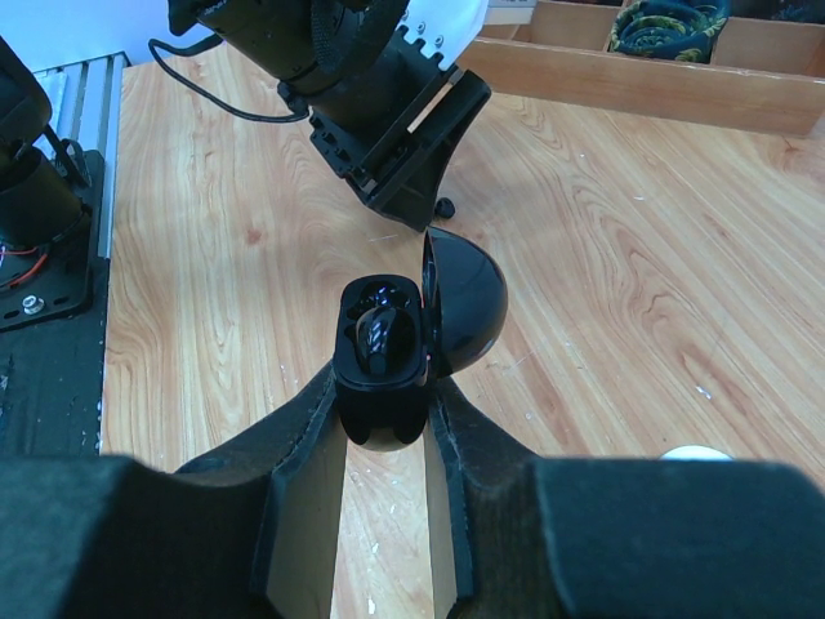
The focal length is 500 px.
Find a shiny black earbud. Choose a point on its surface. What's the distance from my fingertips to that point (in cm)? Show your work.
Where the fingertips would meet: at (386, 372), depth ≈ 14.9 cm
Shiny black earbud: at (402, 338), depth ≈ 10.8 cm
Forward = object depth - fingertip depth = 10.8 - 14.9 = -4.1 cm
Right of the fingertips ≈ 0.5 cm
Down from the fingertips ≈ -1.3 cm
Distance = √(forward² + right² + down²) = √((-4.1)² + 0.5² + (-1.3)²) = 4.3 cm
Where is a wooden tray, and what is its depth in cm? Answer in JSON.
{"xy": [763, 78], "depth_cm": 38.6}
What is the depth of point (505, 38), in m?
0.520
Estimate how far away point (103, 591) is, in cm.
3.3
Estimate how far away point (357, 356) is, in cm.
10.7
